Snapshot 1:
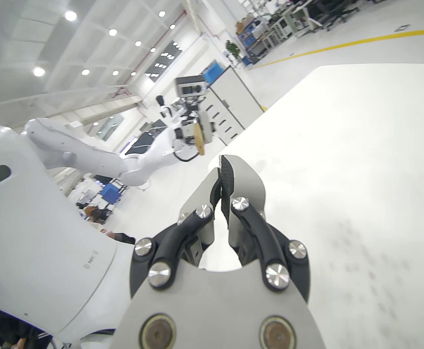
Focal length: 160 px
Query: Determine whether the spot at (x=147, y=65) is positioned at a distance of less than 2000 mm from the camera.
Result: no
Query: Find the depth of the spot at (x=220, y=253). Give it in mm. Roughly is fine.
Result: 341
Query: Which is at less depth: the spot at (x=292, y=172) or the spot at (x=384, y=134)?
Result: spot at (x=384, y=134)
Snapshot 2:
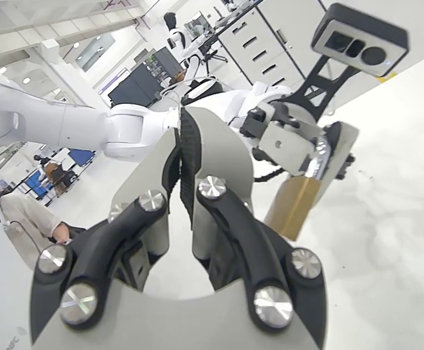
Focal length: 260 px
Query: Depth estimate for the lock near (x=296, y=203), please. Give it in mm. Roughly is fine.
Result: 226
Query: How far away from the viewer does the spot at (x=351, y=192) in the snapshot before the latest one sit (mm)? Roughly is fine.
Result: 222
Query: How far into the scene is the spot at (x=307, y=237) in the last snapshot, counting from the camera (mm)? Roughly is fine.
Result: 413
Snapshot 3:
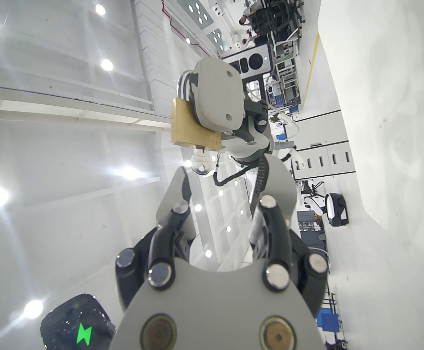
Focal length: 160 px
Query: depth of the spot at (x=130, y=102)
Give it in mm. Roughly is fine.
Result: 4053
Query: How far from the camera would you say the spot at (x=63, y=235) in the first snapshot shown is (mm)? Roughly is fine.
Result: 311
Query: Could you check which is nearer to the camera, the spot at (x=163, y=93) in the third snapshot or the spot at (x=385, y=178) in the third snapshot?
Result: spot at (x=385, y=178) in the third snapshot
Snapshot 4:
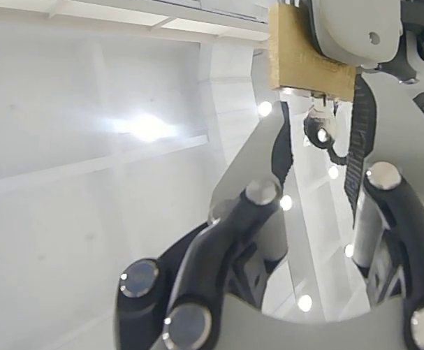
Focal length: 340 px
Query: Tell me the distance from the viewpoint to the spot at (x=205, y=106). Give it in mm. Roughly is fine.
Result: 4451
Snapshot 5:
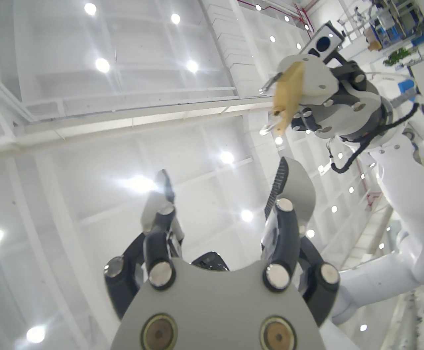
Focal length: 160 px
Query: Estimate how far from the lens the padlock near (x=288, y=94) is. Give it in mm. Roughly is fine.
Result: 135
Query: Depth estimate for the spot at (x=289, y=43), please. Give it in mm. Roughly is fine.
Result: 5115
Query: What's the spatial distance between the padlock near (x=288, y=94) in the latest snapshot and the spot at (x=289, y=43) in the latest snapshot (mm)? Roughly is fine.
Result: 6810
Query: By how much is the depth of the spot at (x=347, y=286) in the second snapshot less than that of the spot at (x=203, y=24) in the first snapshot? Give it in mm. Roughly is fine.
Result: 4719
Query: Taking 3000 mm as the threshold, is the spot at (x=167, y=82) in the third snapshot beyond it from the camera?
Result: yes
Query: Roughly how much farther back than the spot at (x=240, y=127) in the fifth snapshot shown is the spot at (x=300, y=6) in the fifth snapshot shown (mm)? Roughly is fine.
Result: 1441
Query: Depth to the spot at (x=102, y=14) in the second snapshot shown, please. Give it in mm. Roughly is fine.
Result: 5063
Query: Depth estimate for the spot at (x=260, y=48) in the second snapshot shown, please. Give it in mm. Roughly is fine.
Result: 2078
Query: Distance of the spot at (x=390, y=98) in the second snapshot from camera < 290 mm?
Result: no
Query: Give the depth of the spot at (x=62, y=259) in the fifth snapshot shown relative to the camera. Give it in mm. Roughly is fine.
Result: 2106
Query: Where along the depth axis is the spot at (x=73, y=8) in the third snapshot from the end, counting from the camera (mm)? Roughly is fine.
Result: 3066
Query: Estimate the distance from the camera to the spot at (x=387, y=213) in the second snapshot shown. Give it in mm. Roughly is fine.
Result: 358
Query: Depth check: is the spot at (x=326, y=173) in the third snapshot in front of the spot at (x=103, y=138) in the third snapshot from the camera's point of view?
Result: yes
